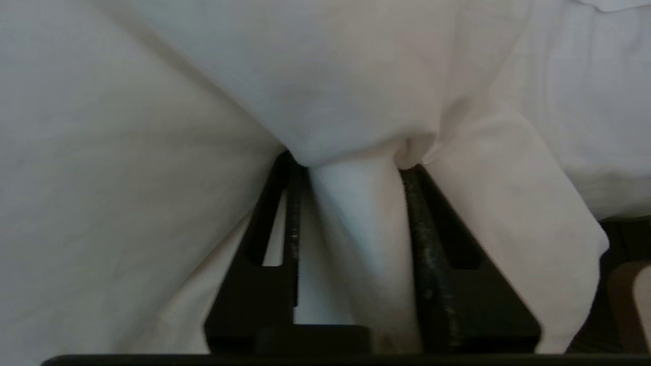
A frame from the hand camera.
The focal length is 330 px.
The distance from the camera to the surface at (556, 92) is 16.2 centimeters.
The surface at (632, 78) is at a depth of 16.4 centimeters.
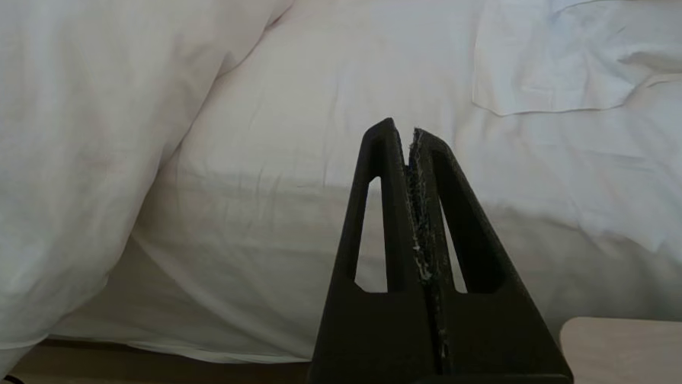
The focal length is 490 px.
The distance from the camera to the surface at (576, 161) is 34.3 centimeters.
The surface at (653, 325) is at a depth of 31.4 centimeters.
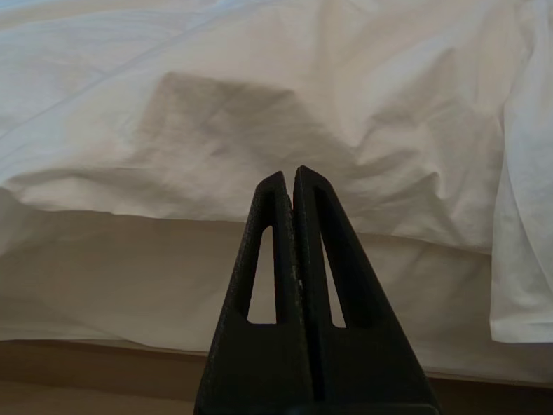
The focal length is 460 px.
The distance from the camera to the surface at (247, 12) is 31.8 centimeters.
The surface at (459, 3) is at a depth of 37.6 centimeters.
